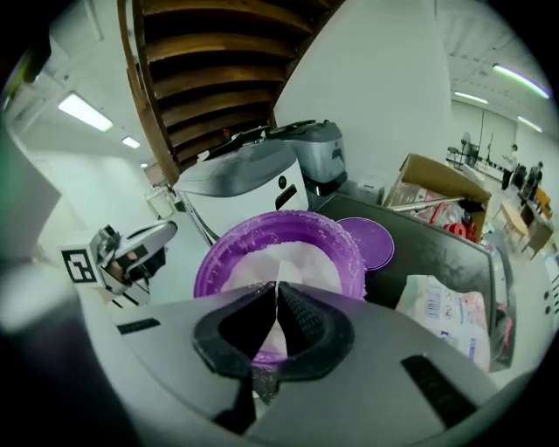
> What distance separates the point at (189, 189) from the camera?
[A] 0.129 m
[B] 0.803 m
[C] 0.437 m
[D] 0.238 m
[C] 0.437 m
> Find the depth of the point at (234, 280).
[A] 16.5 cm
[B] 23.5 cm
[A] 16.5 cm
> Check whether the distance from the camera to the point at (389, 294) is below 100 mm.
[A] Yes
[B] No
[B] No
